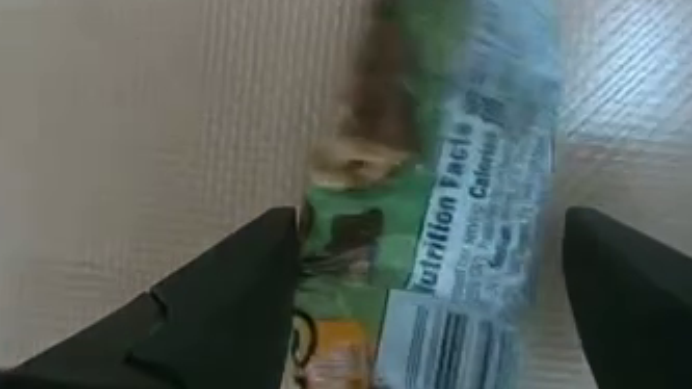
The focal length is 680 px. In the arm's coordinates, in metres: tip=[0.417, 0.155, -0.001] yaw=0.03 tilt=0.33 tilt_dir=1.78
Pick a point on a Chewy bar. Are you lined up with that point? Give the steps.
Chewy bar: at (429, 190)
Going straight down, the gripper lands at: (430, 232)
Offset right in the picture ≈ -0.001 m
Offset up in the picture ≈ 0.008 m
Picture right, in the arm's axes = (cos(yaw), sin(yaw)) = (cos(0.03), sin(0.03)) = (1.000, 0.030)
Picture up, in the arm's axes = (-sin(yaw), cos(yaw)) = (-0.030, 1.000)
Move = offset right × picture right + offset up × picture up = -0.001 × (1.000, 0.030) + 0.008 × (-0.030, 1.000) = (-0.001, 0.008) m
Target = tip + move = (0.417, 0.155) + (-0.001, 0.008) = (0.416, 0.163) m
Distance to move = √((-0.001)² + 0.008²) = 0.008 m
Lined up (within 0.02 m)? 0.008 < 0.02, so yes
